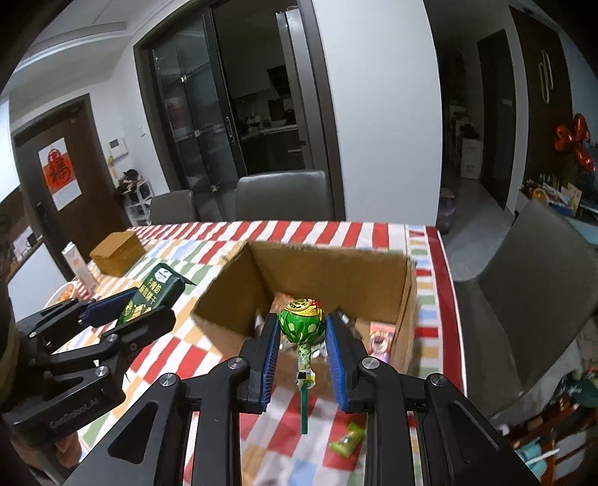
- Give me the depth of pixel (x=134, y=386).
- About 11.9 inches.
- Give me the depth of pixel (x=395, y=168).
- About 45.8 inches.
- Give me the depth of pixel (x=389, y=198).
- About 50.9 inches.
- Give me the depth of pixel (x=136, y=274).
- About 24.2 inches.
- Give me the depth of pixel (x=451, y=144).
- About 108.8 inches.
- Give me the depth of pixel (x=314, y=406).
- About 10.5 inches.
